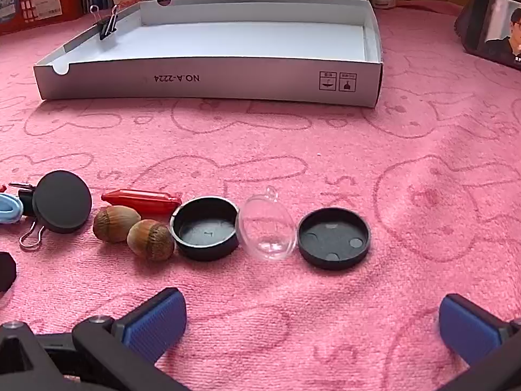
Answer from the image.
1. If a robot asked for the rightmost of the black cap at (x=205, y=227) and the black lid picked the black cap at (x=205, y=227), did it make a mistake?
Yes.
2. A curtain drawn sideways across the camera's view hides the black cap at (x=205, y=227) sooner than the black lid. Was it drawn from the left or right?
Left.
